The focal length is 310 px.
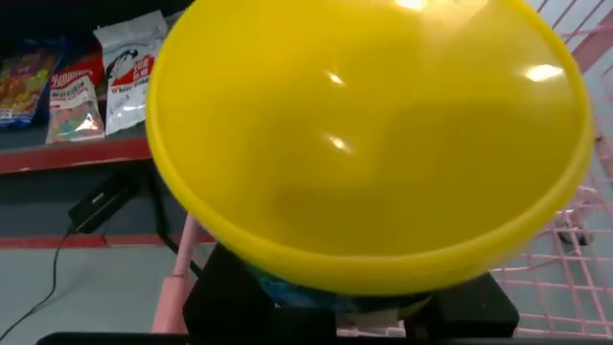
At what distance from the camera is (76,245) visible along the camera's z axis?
102.1cm

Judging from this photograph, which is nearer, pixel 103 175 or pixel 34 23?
pixel 34 23

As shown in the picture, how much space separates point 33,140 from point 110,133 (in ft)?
0.590

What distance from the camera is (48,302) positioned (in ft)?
3.296

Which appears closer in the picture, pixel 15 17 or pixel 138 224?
pixel 15 17

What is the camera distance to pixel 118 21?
681 mm

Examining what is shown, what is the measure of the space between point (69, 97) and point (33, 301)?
82.1 centimetres

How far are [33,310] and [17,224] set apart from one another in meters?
0.301

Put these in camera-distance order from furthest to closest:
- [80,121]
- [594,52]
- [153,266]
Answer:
[153,266] > [80,121] > [594,52]

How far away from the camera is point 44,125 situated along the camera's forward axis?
615mm

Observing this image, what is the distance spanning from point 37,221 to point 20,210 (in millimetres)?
111

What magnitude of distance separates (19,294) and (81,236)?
0.314 meters

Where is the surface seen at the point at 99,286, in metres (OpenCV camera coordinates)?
(-0.627, 0.342, 0.972)

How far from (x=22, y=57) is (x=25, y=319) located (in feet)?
2.714

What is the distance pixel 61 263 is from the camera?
3.414 feet

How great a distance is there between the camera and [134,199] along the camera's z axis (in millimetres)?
992

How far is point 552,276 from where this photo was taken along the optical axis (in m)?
0.710

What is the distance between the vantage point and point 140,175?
1018 mm

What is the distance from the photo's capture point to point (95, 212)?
96.2 centimetres

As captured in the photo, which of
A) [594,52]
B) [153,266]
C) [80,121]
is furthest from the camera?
[153,266]

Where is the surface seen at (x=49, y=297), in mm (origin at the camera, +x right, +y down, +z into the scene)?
(-807, 390, 1009)

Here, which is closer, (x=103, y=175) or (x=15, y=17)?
(x=15, y=17)

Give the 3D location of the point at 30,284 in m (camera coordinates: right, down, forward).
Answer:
(-0.900, 0.359, 1.046)
